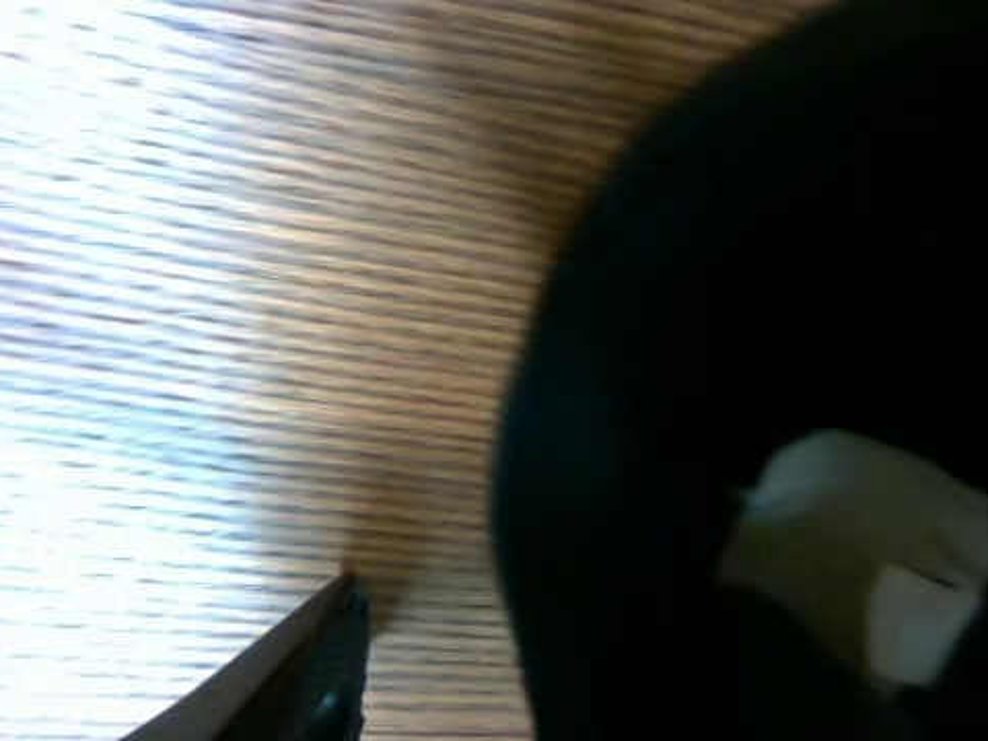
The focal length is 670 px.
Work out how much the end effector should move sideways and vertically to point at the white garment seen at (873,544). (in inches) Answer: Just 1.9 inches to the right and 0.3 inches up.
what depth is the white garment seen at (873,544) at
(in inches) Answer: Around 3.8 inches.
